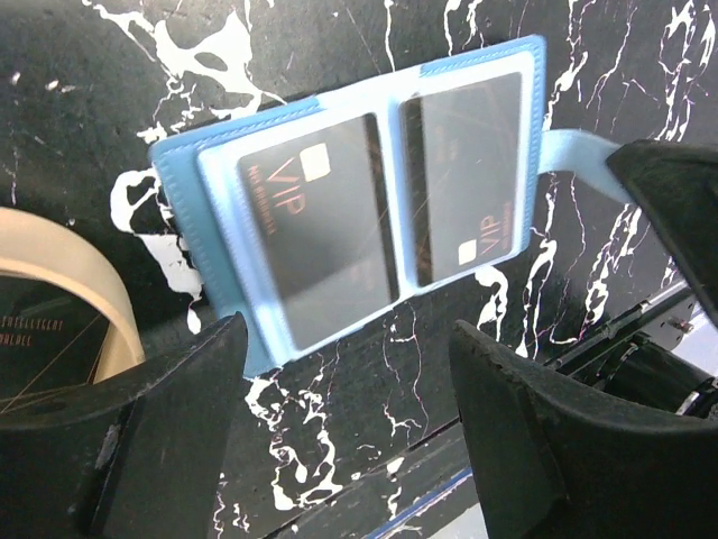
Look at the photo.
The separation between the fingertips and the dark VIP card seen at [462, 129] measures 92mm.
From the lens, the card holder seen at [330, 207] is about 165mm away.
